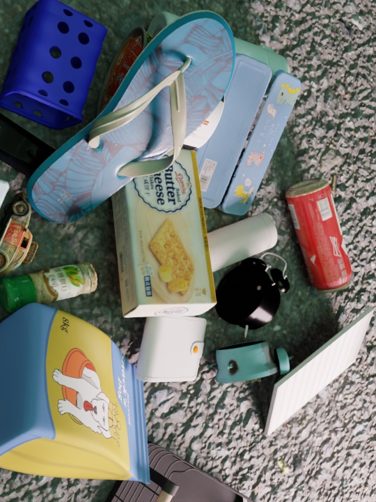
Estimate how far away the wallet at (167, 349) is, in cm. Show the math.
Opposite edges: (140, 348), (203, 348)
Physical size ≈ 8.3 cm
Size in the image = 203 - 140 = 63 px
Focal length ≈ 640 px
Distance from the camera = focal length * physical size / size in the image = 640 * 8.3 / 63 = 84.3 cm
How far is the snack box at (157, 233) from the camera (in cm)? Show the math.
Opposite edges: (182, 149), (198, 315)
Physical size ≈ 20.5 cm
Size in the image = sqrt((198 - 182)^2 + (315 - 149)^2) = 167 px
Distance from the camera = focal length * physical size / size in the image = 640 * 20.5 / 167 = 78.6 cm
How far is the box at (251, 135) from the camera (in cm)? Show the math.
Opposite edges: (282, 71), (221, 211)
Physical size ≈ 20.7 cm
Size in the image = sqrt((282 - 221)^2 + (211 - 71)^2) = 153 px
Distance from the camera = focal length * physical size / size in the image = 640 * 20.7 / 153 = 86.6 cm
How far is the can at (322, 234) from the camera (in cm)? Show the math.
Opposite edges: (307, 179), (330, 291)
Physical size ≈ 17.3 cm
Size in the image = sqrt((330 - 307)^2 + (291 - 179)^2) = 114 px
Distance from the camera = focal length * physical size / size in the image = 640 * 17.3 / 114 = 97.1 cm
